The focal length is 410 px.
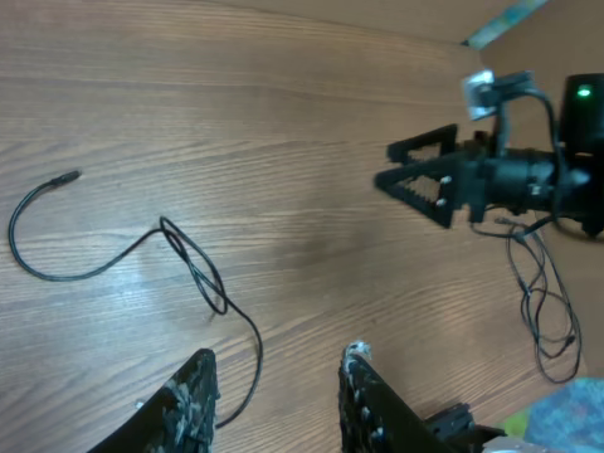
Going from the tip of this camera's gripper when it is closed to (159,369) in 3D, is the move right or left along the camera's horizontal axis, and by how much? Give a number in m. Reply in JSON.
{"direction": "left", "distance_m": 0.170}

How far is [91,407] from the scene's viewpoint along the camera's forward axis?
0.447 meters

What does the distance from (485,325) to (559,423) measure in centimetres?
45.0

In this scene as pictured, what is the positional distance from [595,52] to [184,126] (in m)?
0.844

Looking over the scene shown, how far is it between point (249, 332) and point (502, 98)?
41.0cm

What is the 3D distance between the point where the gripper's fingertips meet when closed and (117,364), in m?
0.452

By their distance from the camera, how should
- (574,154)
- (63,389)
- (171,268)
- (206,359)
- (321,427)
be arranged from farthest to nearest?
(321,427) → (171,268) → (63,389) → (574,154) → (206,359)

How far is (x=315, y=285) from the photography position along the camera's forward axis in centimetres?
63.4

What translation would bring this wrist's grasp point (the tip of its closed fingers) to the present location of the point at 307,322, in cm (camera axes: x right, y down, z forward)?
(1.3, 10.9, 51.5)

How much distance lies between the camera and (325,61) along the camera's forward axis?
0.776 m

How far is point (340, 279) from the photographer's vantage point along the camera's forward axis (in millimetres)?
660

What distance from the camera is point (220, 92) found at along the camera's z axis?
643 mm

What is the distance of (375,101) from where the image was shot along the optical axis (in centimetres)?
81.4

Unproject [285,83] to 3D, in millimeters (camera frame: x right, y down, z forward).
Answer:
(-30, -249, 713)

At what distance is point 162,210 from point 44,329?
0.650 feet

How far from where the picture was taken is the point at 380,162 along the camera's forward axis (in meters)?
0.773

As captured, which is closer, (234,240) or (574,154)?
(574,154)

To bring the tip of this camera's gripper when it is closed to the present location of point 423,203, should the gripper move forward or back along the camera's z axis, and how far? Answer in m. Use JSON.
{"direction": "forward", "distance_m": 0.288}

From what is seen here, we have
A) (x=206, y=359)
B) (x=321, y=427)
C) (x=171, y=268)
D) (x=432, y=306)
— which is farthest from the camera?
(x=432, y=306)

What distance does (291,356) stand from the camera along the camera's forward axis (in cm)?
58.3

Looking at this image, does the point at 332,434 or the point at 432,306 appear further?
the point at 432,306

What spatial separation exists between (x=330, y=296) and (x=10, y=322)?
420 mm

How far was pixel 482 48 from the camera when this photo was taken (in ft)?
3.465

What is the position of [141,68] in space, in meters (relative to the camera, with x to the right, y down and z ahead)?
(-0.235, -0.231, 0.587)

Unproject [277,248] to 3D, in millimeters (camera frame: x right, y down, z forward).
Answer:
(-38, 33, 619)

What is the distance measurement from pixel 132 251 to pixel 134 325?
93 millimetres

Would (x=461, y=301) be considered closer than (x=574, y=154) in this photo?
No
